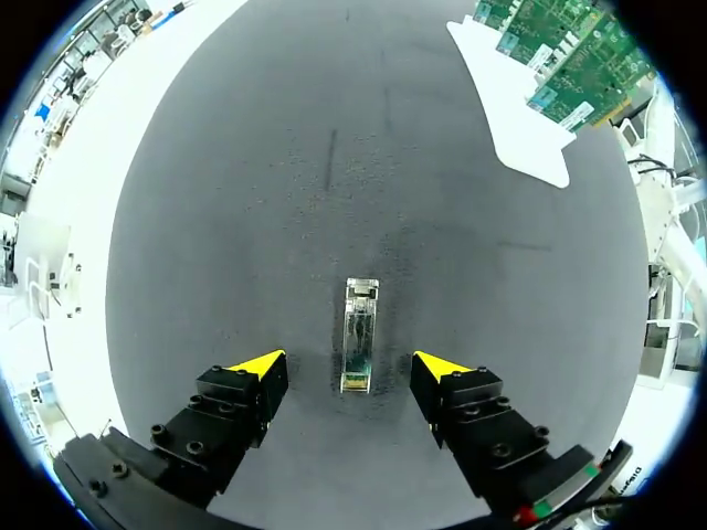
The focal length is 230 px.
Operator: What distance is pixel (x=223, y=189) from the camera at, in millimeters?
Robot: In camera coordinates, pixel (x=223, y=189) has a depth of 116 mm.
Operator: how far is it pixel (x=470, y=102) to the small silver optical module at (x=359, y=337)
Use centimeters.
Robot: The Euclidean distance from pixel (x=470, y=102) to the small silver optical module at (x=359, y=337) measures 18.4 cm.
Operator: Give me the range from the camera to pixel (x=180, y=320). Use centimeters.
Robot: The depth of pixel (x=180, y=320) is 10.7 cm.
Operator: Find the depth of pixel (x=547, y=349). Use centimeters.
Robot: Along the camera's viewing axis, pixel (x=547, y=349) is 11.3 cm out.
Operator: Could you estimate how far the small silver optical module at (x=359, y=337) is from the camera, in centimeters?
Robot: The z-distance from the camera to the small silver optical module at (x=359, y=337) is 10.8 cm.
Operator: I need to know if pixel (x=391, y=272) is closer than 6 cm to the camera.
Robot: no
